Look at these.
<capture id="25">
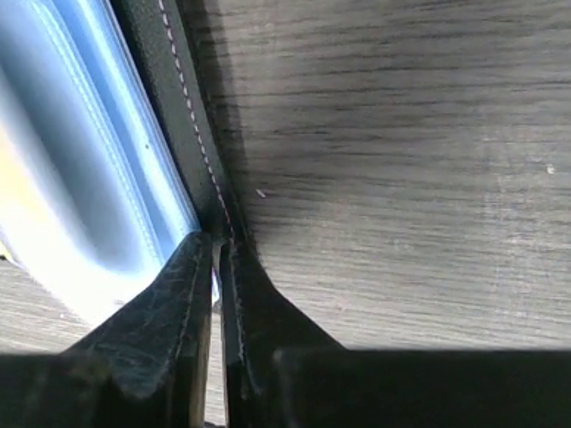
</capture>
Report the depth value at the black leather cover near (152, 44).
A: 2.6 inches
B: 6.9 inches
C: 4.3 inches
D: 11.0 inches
C: 4.3 inches
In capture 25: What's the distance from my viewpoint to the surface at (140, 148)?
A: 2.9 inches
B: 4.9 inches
B: 4.9 inches
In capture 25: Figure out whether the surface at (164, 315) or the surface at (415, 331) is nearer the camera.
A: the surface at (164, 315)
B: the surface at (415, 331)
A: the surface at (164, 315)
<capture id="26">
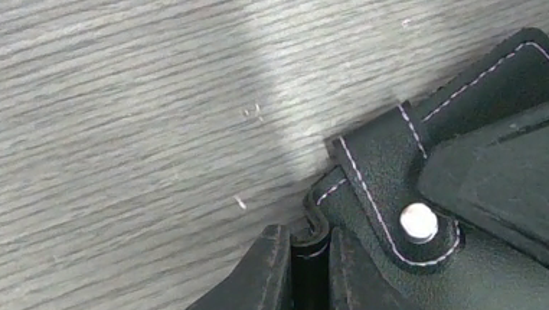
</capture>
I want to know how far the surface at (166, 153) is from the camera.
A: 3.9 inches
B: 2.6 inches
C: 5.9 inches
C: 5.9 inches
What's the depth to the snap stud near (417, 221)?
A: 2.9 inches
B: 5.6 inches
B: 5.6 inches
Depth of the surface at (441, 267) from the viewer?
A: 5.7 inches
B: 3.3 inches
A: 5.7 inches
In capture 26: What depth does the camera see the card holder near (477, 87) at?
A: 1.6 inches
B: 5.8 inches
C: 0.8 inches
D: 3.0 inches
B: 5.8 inches
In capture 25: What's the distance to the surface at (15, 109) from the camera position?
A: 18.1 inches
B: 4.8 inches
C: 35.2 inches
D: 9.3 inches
B: 4.8 inches
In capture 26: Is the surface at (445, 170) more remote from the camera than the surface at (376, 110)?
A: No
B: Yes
A: No
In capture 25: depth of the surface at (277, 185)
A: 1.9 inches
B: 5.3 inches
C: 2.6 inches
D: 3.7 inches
B: 5.3 inches
